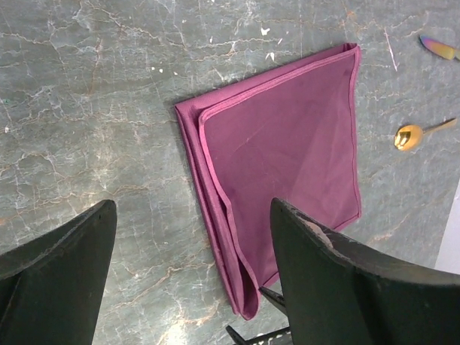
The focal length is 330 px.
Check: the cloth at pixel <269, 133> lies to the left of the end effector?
No.
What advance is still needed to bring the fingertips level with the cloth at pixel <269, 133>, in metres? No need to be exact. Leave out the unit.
0.16
